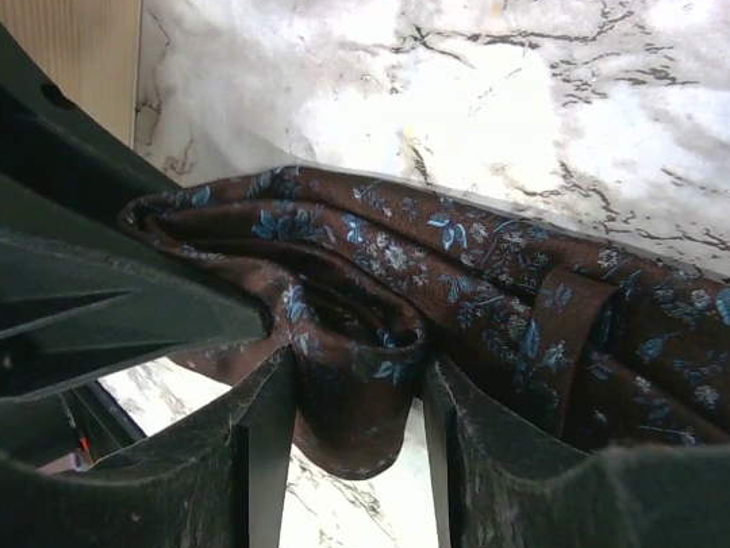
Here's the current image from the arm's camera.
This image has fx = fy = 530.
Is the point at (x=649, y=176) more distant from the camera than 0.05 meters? yes
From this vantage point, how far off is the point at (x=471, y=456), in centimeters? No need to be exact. 7
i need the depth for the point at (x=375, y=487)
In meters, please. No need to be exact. 0.19
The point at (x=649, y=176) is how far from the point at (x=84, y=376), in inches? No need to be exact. 6
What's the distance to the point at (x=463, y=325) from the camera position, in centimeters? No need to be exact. 13
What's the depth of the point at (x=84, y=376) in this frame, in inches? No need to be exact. 6
